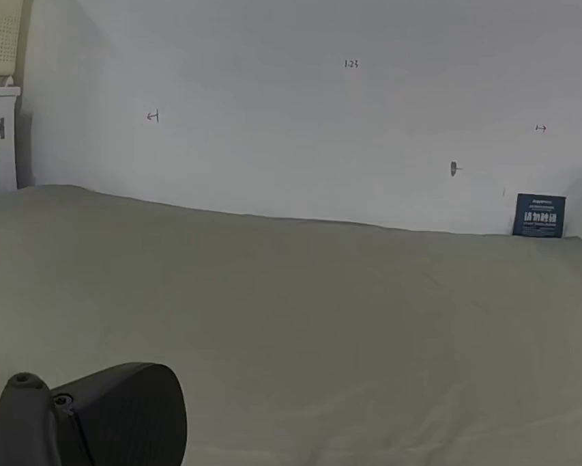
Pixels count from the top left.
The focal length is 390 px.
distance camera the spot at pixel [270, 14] 109.2 cm
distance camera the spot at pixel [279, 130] 117.9 cm
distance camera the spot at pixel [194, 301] 64.9 cm
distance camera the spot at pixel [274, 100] 115.9 cm
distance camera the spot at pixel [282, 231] 108.0 cm
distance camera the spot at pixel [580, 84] 87.4 cm
